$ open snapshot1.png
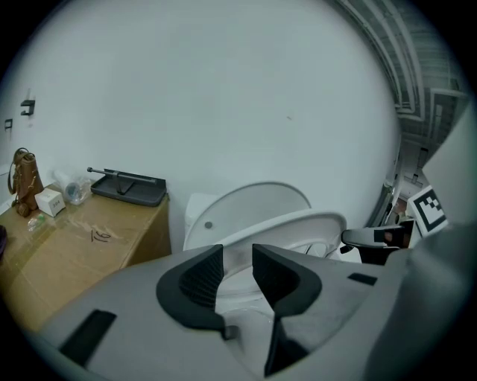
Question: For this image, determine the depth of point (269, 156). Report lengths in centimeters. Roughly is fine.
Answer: 42 cm

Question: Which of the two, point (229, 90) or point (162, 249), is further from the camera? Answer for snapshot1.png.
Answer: point (162, 249)

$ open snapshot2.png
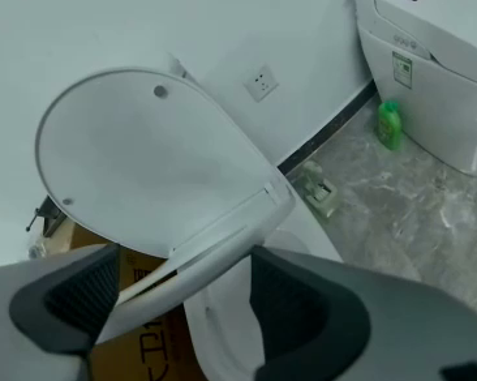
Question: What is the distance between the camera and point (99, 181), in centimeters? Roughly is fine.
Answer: 28 cm

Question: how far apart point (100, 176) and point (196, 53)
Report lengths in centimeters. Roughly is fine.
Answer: 35 cm

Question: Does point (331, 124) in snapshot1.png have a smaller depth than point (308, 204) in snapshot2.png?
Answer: yes

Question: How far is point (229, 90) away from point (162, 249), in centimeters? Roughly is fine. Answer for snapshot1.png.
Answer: 62 cm

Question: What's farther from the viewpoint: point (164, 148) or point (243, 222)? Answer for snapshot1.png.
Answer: point (164, 148)

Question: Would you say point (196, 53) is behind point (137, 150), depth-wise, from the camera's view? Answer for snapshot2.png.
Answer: yes

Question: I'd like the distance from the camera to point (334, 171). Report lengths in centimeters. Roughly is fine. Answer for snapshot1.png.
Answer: 53 cm

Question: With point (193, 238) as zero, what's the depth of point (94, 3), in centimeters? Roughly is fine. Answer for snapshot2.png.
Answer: -27 cm

